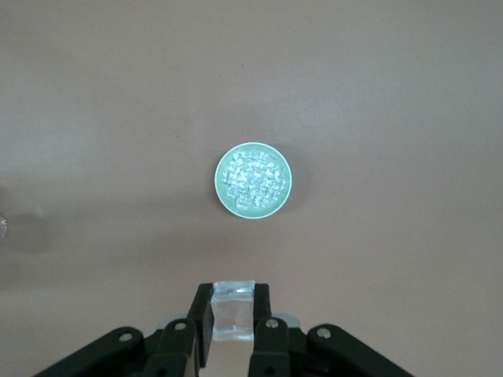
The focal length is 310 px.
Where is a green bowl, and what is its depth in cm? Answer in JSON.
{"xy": [254, 212], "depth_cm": 55.9}
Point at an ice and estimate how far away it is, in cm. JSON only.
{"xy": [233, 296], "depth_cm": 14.9}
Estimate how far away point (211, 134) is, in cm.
57.1
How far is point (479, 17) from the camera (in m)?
0.533
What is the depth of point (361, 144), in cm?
56.8
